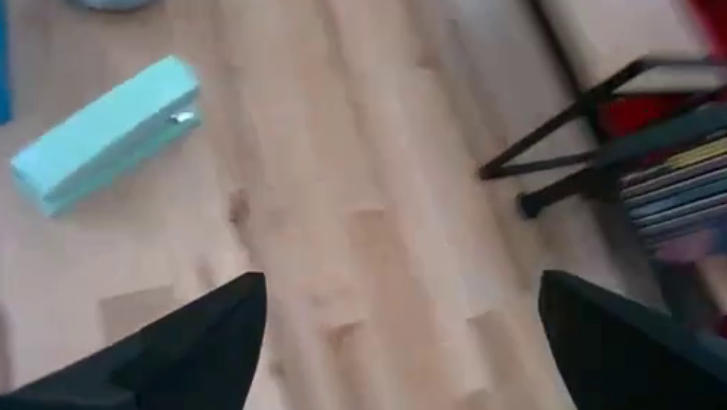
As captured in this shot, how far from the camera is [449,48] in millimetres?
519

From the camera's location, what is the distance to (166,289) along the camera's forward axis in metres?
0.303

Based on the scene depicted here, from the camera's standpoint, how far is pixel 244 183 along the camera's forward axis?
354 millimetres

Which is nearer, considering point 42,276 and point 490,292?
point 42,276

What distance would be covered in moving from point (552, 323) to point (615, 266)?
469 mm

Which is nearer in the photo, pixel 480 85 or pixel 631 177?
pixel 631 177

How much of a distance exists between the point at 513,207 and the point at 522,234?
2.8cm

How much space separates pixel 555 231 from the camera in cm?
48.5

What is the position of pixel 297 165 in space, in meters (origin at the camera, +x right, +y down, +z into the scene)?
(-0.052, -0.031, 0.380)

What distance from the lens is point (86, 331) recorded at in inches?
10.85

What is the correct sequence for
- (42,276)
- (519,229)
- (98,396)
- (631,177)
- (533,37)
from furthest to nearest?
(533,37) → (519,229) → (631,177) → (42,276) → (98,396)

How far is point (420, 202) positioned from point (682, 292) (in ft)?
1.111

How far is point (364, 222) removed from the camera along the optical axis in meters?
0.388

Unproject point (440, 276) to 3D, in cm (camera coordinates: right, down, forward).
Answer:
(6.6, 6.1, 40.1)

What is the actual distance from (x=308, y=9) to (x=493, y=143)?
0.227m

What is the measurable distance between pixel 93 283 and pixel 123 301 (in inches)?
0.78

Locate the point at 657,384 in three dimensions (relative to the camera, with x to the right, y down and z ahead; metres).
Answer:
(0.045, 0.027, 0.071)

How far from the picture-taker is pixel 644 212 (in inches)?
13.44

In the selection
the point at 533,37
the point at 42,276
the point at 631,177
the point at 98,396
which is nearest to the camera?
the point at 98,396

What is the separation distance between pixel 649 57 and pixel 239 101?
312 millimetres

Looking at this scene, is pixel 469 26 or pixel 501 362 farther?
pixel 469 26

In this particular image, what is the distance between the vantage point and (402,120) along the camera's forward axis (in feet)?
1.470

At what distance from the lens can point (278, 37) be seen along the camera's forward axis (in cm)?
42.1
